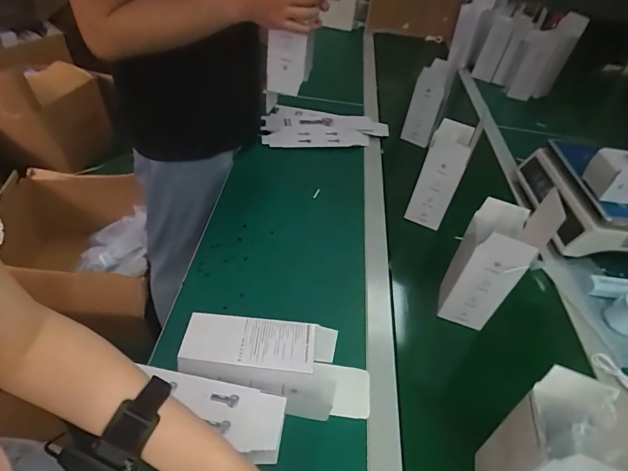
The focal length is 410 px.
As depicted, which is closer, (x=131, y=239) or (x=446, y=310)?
(x=446, y=310)

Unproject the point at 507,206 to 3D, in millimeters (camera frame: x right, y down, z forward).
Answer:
(283, -42, 599)

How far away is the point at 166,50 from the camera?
977 millimetres

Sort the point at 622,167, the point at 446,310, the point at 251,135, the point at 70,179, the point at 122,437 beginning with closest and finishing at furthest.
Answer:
the point at 122,437 → the point at 446,310 → the point at 622,167 → the point at 251,135 → the point at 70,179

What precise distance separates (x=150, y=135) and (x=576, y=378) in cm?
119.6

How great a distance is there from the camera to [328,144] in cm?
100.8

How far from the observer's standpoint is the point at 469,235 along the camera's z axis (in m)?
0.63

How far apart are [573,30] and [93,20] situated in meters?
1.43

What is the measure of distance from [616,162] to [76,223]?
169.3cm

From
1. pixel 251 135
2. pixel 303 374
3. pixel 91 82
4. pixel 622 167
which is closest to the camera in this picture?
pixel 303 374

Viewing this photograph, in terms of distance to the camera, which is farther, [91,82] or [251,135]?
[91,82]

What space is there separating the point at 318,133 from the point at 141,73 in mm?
497

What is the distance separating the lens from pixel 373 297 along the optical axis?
0.91 metres

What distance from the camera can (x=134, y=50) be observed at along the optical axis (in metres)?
1.03

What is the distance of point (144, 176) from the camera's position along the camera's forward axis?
89.4 centimetres

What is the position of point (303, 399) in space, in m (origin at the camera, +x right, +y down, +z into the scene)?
(-0.013, 0.204, 0.510)

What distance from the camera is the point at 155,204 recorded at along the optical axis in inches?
36.18

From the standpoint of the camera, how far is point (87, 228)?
1.58 metres

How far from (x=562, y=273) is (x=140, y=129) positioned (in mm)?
1171

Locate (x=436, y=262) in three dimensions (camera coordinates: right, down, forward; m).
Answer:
(0.258, 0.057, 0.855)

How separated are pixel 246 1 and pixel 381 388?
31.73 inches

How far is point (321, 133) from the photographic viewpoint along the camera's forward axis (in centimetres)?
102.6

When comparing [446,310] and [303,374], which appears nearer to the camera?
[303,374]
